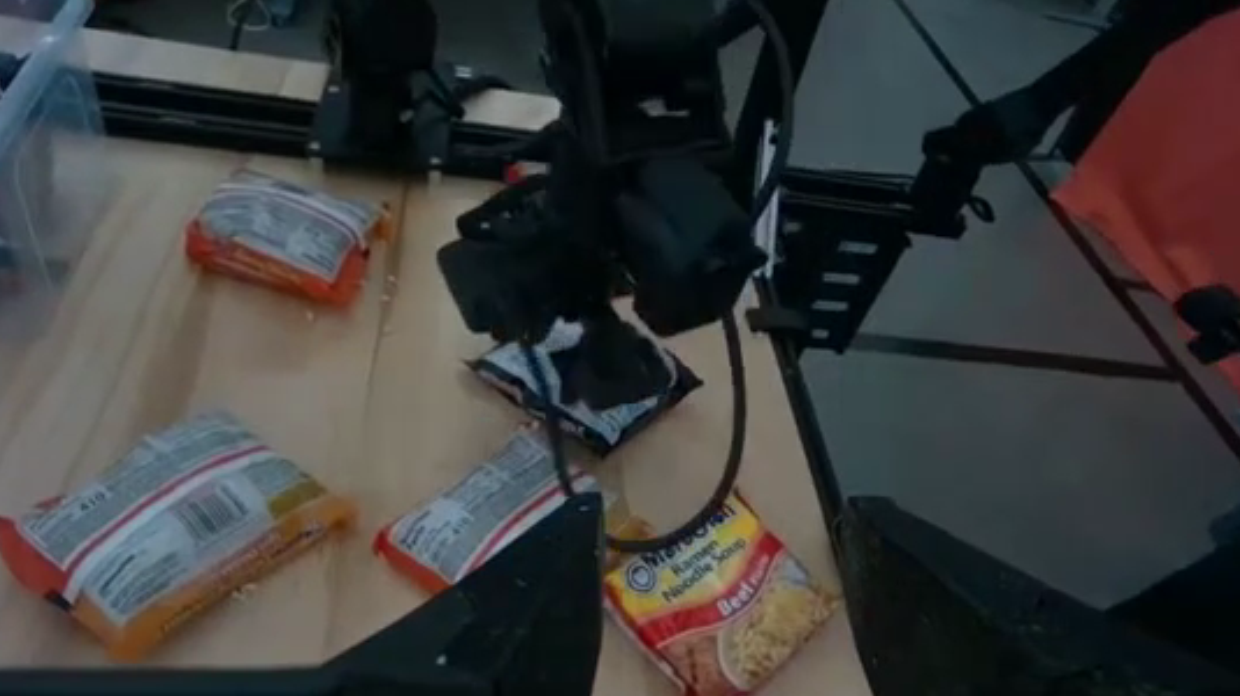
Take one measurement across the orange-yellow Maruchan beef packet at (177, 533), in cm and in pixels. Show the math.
Real size ≈ 10.0 cm
Opposite edges: (128, 453), (219, 599)
Size in pixels = √((219 - 128)² + (599 - 453)²) = 172 px
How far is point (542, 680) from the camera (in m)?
0.07
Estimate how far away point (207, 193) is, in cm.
64.5
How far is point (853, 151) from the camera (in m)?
2.87
